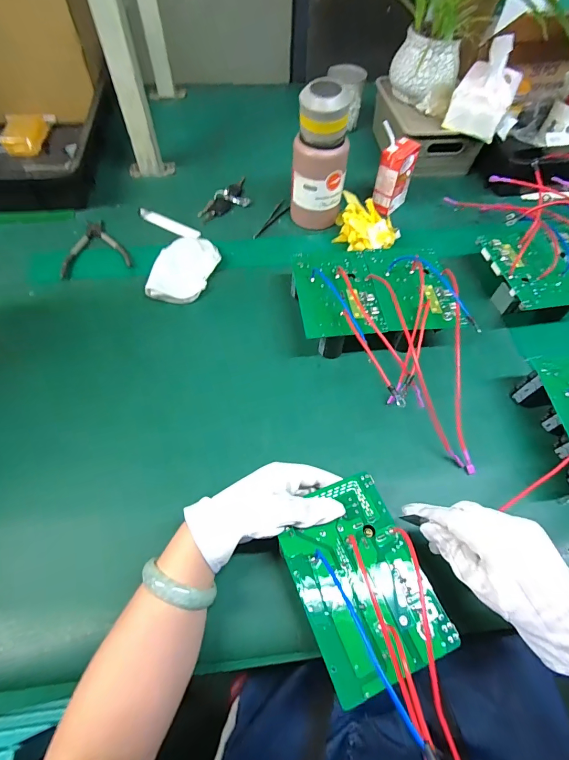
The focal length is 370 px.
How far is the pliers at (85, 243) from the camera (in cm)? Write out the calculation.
Edge pixels: (62, 265), (133, 265)
True size across the view ≈ 12.1 cm
Size in pixels = 133 - 62 = 71 px
Depth = focal length * true size / size in pixels = 370 * 12.1 / 71 = 63.1 cm
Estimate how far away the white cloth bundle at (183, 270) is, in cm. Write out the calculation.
Edge pixels: (201, 237), (165, 302)
True size across the view ≈ 11.7 cm
Size in pixels = sqrt((201 - 165)^2 + (302 - 237)^2) = 74 px
Depth = focal length * true size / size in pixels = 370 * 11.7 / 74 = 58.5 cm
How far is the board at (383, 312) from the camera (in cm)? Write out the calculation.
Edge pixels: (296, 258), (474, 472)
True size across the view ≈ 37.0 cm
Size in pixels = sqrt((474 - 296)^2 + (472 - 258)^2) = 278 px
Depth = focal length * true size / size in pixels = 370 * 37.0 / 278 = 49.2 cm
